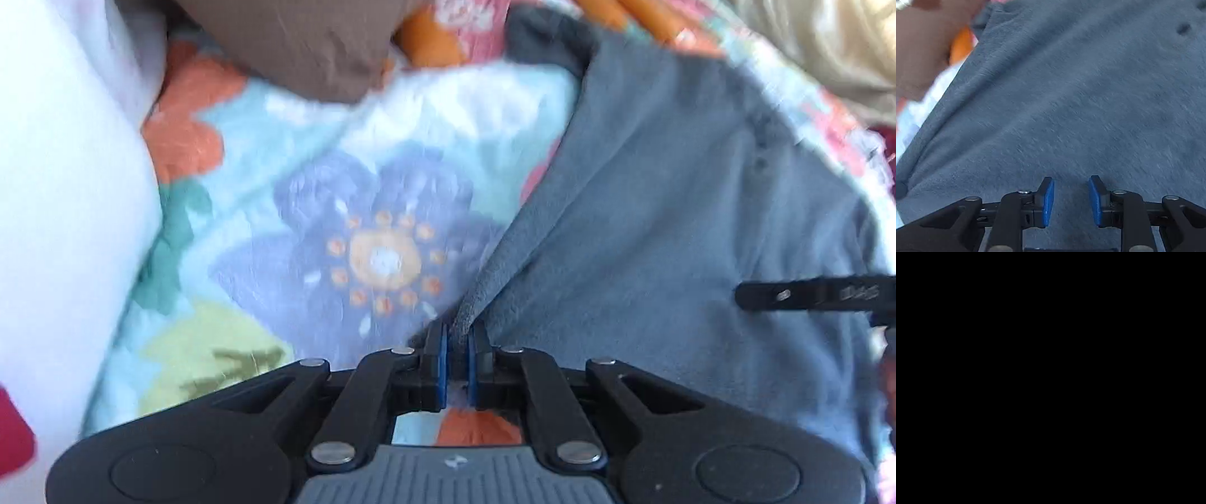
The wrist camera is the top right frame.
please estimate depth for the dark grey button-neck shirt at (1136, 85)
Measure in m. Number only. 0.165
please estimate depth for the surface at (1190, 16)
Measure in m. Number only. 0.160
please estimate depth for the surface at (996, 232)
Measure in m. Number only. 0.067
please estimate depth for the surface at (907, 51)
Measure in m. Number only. 0.300
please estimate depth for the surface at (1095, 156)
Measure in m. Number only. 0.160
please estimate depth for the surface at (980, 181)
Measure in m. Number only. 0.177
